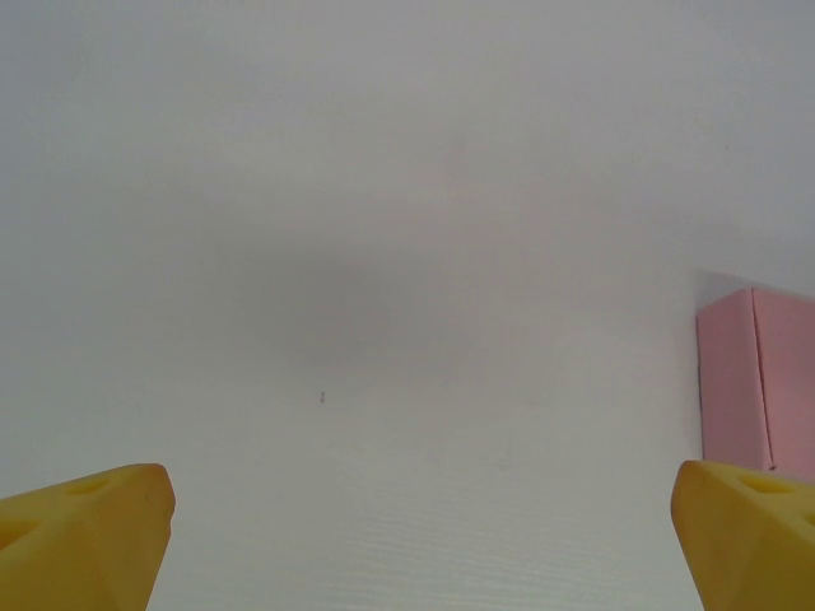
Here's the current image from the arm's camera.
- You're trying to reach the box at column 757, row 334. Move left or right?
- Right.
- What's the distance from my viewpoint to the box at column 757, row 334? A rough figure will do. Don't use digits.
- Two hundred sixty millimetres.
